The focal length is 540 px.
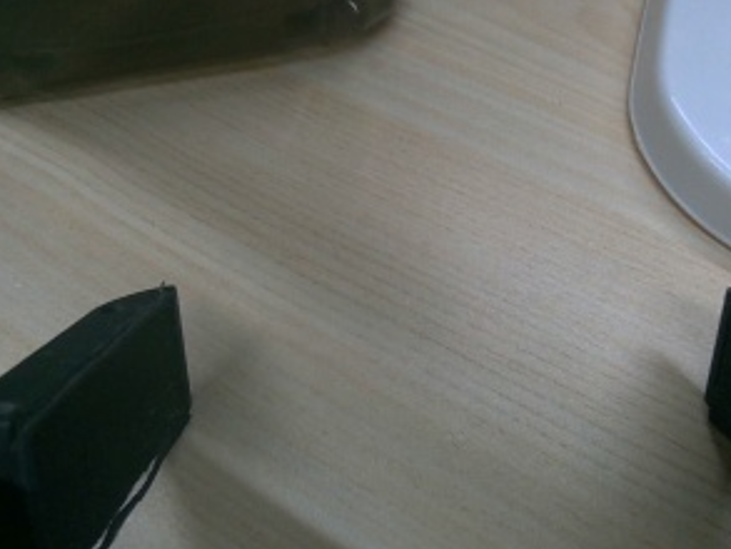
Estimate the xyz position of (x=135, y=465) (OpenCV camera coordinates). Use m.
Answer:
(-0.028, 0.024, 0.069)

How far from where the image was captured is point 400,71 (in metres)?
0.133

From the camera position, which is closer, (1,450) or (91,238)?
(1,450)

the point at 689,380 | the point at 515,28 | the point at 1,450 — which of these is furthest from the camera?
the point at 515,28

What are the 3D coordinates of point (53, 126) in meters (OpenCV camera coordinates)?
(-0.073, -0.035, 0.131)

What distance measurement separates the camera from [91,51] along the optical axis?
118mm

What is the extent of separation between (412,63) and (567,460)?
3.84 inches

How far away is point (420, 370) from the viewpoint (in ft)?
0.325

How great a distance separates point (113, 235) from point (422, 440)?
0.076m

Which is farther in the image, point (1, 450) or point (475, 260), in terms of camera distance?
point (475, 260)

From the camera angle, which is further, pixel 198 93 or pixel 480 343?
pixel 198 93

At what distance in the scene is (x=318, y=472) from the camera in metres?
0.092

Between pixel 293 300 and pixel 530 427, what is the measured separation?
0.050m

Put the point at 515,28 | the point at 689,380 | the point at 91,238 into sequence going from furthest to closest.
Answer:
1. the point at 515,28
2. the point at 91,238
3. the point at 689,380

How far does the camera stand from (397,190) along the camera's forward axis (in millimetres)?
117

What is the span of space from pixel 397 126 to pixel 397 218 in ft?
0.083

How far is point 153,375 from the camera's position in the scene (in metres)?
0.072

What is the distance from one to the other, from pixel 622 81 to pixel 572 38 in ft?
0.059

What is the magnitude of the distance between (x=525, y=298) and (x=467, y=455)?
32mm

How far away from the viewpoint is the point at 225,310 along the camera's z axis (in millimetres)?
107

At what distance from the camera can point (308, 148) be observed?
0.124m

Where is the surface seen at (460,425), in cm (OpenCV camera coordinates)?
(1.7, 2.6, 9.4)

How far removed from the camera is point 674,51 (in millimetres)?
115
